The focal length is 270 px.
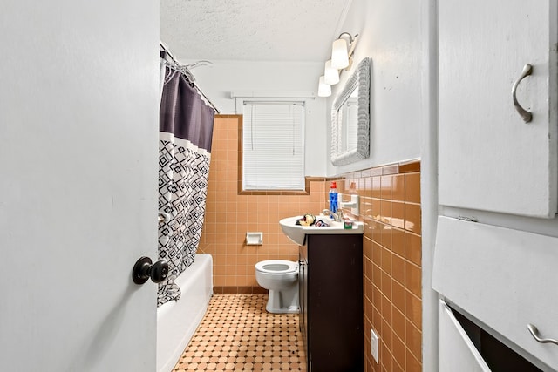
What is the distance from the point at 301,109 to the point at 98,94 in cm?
249

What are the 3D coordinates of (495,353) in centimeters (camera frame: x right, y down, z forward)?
(47, 36, 58)

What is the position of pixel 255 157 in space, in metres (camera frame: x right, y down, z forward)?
(-0.25, -0.30, 2.79)

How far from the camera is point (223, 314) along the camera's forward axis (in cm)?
230

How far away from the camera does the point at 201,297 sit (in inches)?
88.1

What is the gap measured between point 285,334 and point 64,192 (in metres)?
1.96

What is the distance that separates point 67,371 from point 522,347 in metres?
0.74

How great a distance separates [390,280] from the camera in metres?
1.13

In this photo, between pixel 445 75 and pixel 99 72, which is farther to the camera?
pixel 445 75

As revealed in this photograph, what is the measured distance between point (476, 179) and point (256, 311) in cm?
219

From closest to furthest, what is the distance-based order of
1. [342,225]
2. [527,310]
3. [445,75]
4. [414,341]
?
[527,310] < [445,75] < [414,341] < [342,225]

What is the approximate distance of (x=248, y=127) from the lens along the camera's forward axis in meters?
2.79

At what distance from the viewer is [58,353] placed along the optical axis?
40 cm

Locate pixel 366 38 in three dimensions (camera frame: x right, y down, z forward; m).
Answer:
(0.51, -0.85, 1.53)

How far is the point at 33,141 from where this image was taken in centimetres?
35

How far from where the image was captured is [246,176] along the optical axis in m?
2.78

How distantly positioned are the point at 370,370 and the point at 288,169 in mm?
1874

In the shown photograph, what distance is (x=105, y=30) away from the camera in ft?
1.60

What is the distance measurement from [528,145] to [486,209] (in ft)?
0.50

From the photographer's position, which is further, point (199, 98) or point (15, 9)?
point (199, 98)

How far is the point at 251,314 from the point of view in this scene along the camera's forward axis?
2275mm

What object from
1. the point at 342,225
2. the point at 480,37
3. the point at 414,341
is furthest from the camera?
the point at 342,225

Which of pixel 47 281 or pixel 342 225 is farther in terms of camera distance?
pixel 342 225
